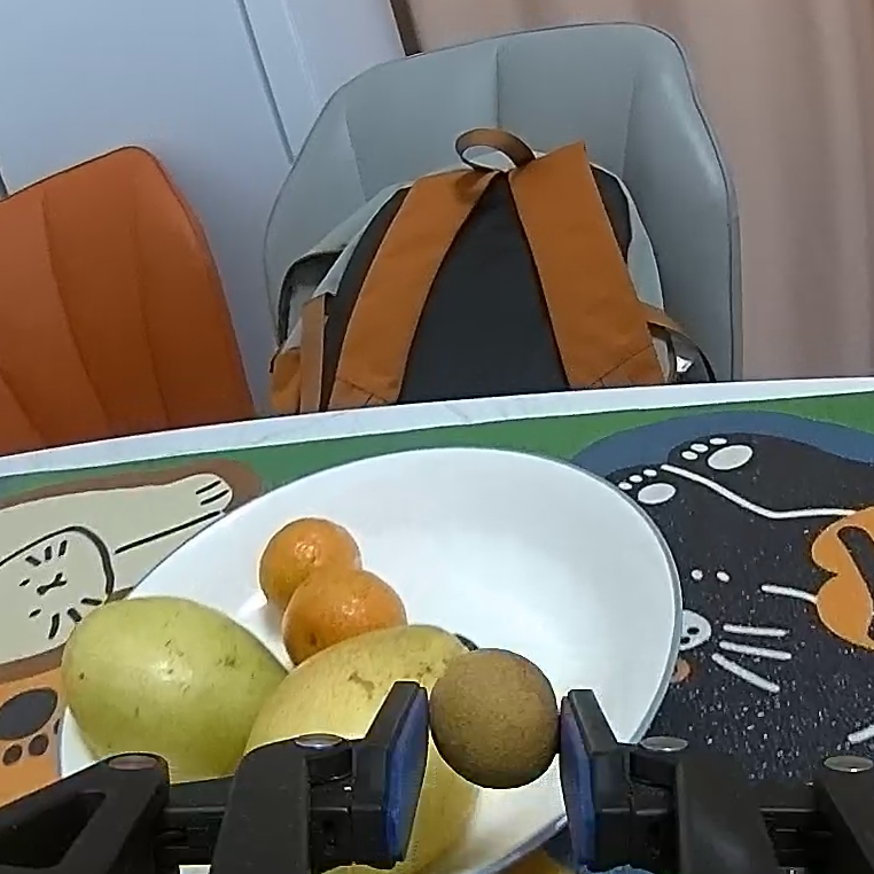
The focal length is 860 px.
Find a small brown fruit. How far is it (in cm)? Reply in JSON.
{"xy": [494, 718], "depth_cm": 12.9}
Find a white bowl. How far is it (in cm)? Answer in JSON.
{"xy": [590, 535], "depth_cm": 28.8}
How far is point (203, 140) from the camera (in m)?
1.009
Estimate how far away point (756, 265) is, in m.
1.426
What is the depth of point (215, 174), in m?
1.034
